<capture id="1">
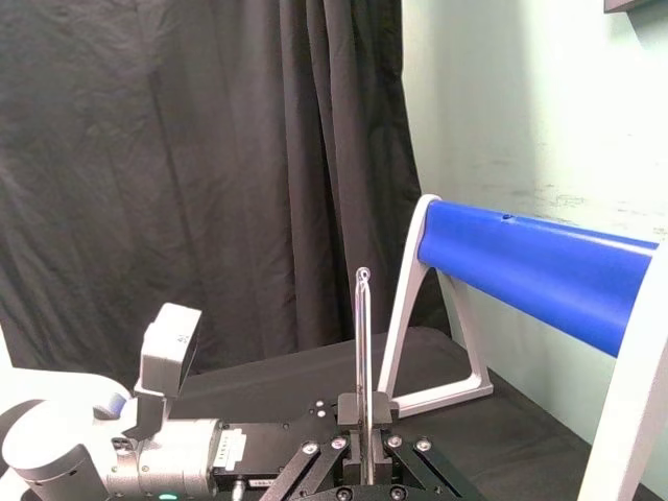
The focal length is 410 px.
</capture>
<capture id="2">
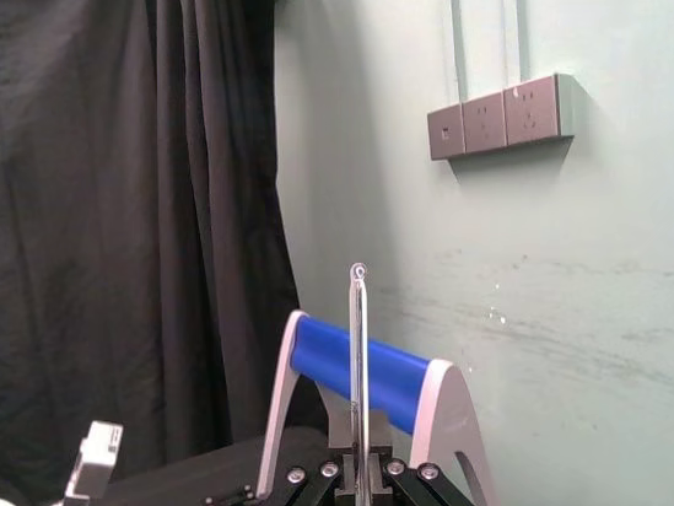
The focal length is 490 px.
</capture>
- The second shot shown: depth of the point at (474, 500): 18 inches
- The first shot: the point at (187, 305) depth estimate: 47 inches
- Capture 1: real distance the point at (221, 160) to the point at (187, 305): 17 inches
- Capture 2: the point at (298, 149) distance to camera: 56 inches
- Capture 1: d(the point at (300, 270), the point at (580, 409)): 27 inches
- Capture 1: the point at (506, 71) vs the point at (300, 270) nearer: the point at (506, 71)
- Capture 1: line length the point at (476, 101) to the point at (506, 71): 5 inches
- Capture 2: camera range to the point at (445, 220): 37 inches
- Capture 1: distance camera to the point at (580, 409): 32 inches
